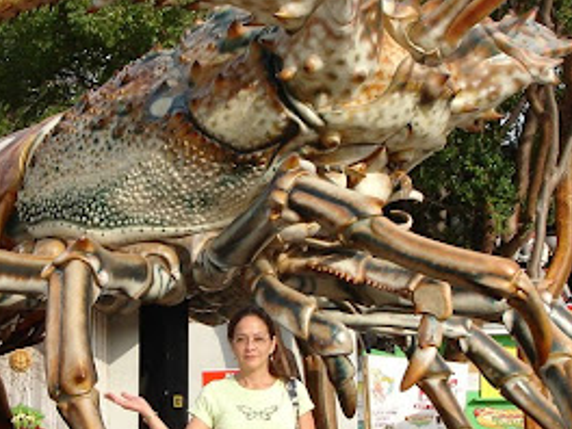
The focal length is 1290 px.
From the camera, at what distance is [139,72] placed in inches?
279

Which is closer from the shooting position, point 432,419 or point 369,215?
point 369,215

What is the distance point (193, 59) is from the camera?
6748 millimetres

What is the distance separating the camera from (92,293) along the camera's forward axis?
6.29 m

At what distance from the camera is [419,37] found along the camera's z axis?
653 cm

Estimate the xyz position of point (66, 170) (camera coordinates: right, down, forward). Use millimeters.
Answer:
(-1205, -244, 7031)

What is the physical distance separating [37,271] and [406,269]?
1.82m

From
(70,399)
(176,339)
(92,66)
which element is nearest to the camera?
(70,399)

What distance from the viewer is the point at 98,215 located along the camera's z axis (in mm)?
6833

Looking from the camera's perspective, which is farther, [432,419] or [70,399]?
[432,419]

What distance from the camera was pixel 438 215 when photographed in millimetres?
23893

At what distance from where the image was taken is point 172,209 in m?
6.77

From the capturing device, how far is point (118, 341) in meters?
15.1

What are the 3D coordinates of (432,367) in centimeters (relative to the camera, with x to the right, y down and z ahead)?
(65, 68, 583)

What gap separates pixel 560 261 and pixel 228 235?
7.78m

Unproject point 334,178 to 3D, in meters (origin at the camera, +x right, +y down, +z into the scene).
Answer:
(0.24, -0.18, 6.51)

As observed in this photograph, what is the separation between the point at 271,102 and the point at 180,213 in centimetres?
80

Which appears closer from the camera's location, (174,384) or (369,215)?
(369,215)

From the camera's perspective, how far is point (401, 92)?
6434 millimetres

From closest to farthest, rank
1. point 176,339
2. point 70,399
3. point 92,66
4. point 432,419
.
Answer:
point 70,399 → point 176,339 → point 432,419 → point 92,66

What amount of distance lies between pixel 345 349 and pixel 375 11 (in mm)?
1619

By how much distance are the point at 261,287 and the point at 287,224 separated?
35 cm

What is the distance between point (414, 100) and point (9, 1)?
2.21m
